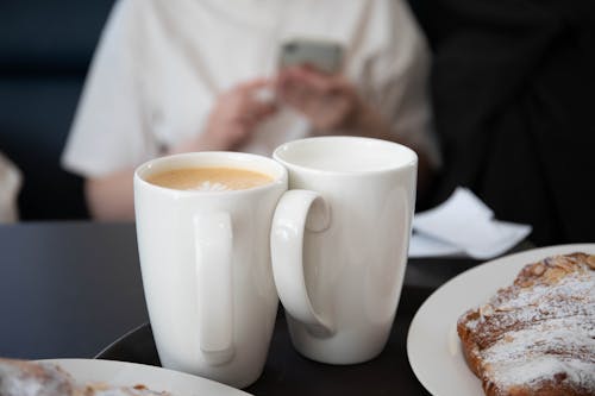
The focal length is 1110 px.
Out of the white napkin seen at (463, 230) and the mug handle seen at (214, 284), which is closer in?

the mug handle

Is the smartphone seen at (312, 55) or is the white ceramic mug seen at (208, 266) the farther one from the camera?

the smartphone

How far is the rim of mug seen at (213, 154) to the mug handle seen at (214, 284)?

about 9.7 cm

